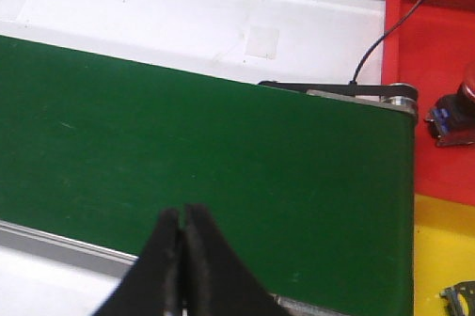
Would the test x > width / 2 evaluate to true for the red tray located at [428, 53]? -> yes
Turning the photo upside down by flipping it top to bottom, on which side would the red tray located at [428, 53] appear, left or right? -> right
